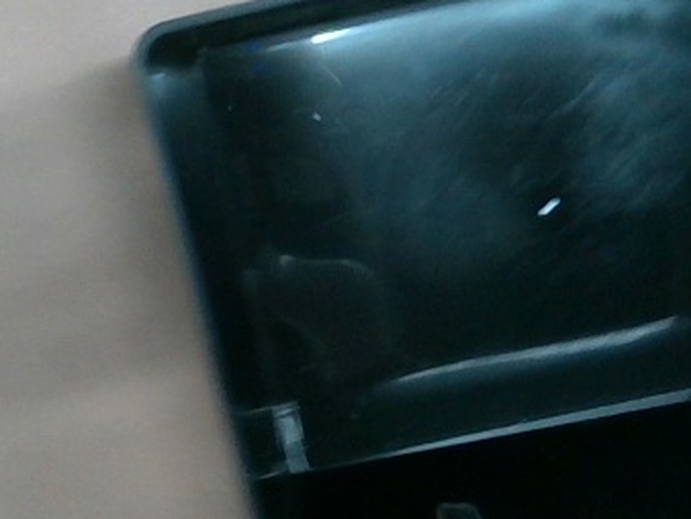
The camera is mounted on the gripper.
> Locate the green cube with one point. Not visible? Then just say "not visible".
not visible
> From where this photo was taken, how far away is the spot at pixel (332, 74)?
Its depth is about 36.1 cm.
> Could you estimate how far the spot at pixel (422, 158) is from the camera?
The spot at pixel (422, 158) sits about 37.6 cm away.
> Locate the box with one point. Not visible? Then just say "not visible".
(538, 252)
